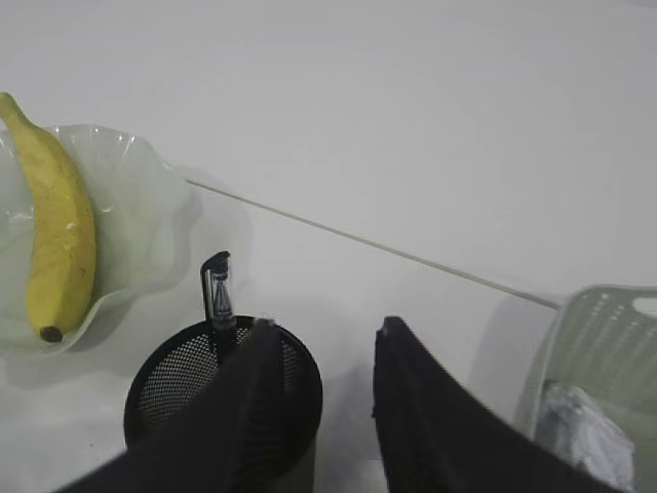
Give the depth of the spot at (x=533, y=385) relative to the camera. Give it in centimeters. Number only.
24
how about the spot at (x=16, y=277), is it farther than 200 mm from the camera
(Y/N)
Y
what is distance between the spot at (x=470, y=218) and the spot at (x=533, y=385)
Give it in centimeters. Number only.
20
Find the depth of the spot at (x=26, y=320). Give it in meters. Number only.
0.34
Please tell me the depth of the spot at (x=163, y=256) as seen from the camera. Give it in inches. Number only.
14
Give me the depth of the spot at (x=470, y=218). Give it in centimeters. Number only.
43
